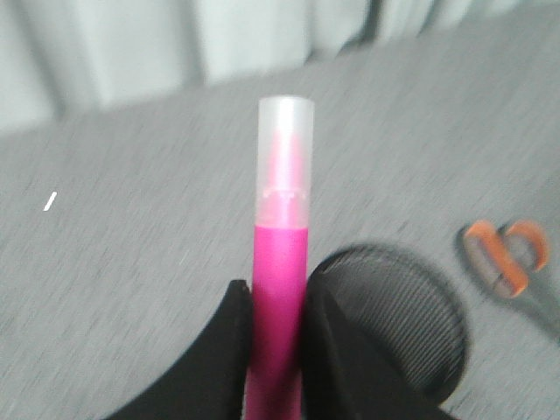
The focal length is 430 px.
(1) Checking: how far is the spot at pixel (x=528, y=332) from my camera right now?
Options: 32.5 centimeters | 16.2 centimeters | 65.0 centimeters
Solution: 32.5 centimeters
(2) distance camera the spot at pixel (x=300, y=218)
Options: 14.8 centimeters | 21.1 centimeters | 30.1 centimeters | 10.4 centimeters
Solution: 10.4 centimeters
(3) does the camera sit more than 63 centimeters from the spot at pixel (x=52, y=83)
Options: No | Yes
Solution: No
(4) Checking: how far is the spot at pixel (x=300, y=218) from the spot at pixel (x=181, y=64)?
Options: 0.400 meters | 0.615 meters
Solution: 0.400 meters
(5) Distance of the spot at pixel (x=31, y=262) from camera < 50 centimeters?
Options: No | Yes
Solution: Yes
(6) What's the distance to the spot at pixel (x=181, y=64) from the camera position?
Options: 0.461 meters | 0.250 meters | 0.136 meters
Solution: 0.461 meters
